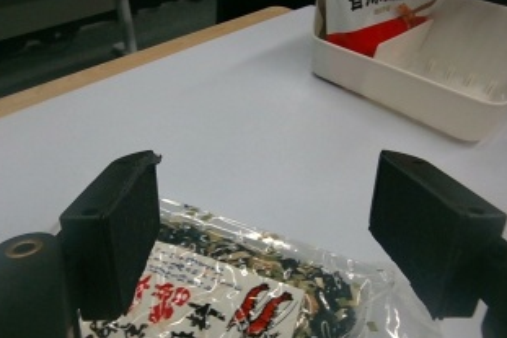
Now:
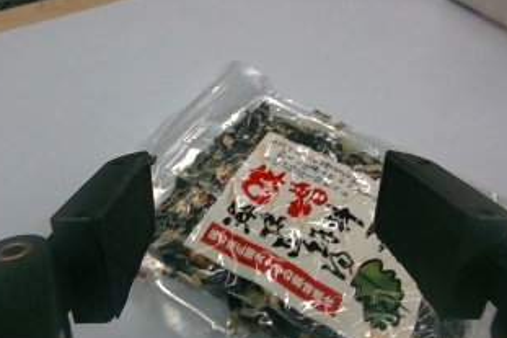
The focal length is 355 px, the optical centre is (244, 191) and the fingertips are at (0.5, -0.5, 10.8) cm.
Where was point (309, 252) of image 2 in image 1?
out of view
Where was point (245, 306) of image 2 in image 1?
out of view
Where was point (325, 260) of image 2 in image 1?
out of view
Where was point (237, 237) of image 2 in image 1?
out of view
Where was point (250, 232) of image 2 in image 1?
out of view
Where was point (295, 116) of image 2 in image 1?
[165, 213]
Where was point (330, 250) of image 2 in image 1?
out of view
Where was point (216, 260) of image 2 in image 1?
out of view
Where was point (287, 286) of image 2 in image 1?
out of view
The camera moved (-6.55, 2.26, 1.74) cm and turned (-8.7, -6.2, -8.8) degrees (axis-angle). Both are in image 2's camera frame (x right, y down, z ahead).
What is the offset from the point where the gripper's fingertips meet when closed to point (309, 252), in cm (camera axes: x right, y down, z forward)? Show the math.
Match in image 1: out of view, so can't triangulate
Estimated depth ≈ 18.9 cm
Right of the camera = (x − centre x) × depth ÷ focal length = (309 − 244) × 18.9 ÷ 355 = 3.5 cm
Down from the camera = (y − centre y) × depth ÷ focal length = (252 − 191) × 18.9 ÷ 355 = 3.2 cm
From the fingertips = (right, down, depth) − fingertips = (3.5, 3.2, 18.9) − (0.5, -0.5, 10.8) = (3.0, 3.7, 8.1) cm
If I closed now, would that point be between the fingertips? no
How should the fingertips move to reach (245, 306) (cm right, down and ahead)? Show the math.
Match in image 1: out of view, so can't triangulate
Estimated depth ≈ 17.0 cm
Right of the camera = (x − centre x) × depth ÷ focal length = (245 − 244) × 17.0 ÷ 355 = 0.0 cm
Down from the camera = (y − centre y) × depth ÷ focal length = (306 − 191) × 17.0 ÷ 355 = 5.5 cm
From the fingertips = (right, down, depth) − fingertips = (0.0, 5.5, 17.0) − (0.5, -0.5, 10.8) = (-0.5, 6.0, 6.2) cm
If I closed now, would that point be between the fingertips? no
